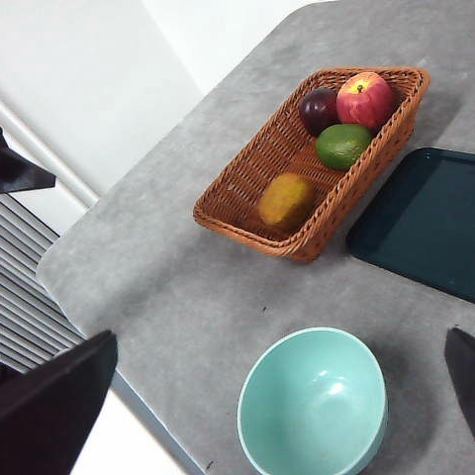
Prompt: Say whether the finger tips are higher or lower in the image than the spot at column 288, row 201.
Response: Lower.

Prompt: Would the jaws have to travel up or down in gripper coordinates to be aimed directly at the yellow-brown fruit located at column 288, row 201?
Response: Down.

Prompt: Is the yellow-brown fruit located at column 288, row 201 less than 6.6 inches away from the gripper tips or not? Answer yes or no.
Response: No.

